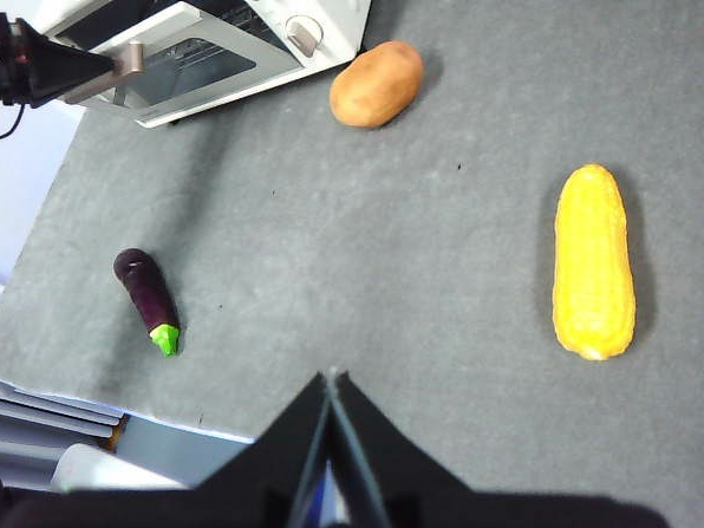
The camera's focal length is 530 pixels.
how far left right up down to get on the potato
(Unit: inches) right 1.6 inches, then up 2.6 inches
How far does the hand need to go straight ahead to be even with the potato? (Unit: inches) about 15.5 inches
